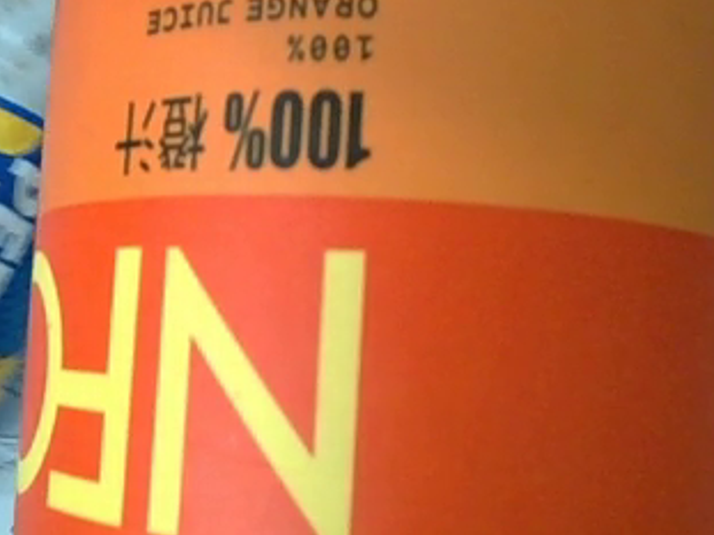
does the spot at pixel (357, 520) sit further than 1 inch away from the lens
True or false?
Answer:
true
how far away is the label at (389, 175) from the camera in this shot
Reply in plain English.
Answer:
2.1 inches.
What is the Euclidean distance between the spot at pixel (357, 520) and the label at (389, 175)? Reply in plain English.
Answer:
Roughly 0.8 inches in a straight line.
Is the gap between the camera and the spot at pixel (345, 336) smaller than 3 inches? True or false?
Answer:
true
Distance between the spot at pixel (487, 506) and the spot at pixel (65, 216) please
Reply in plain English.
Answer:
Looks like 1.5 inches.
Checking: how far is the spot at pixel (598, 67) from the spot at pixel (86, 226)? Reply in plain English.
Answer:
Around 1.4 inches.
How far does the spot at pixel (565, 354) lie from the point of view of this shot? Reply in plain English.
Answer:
About 2.1 inches.
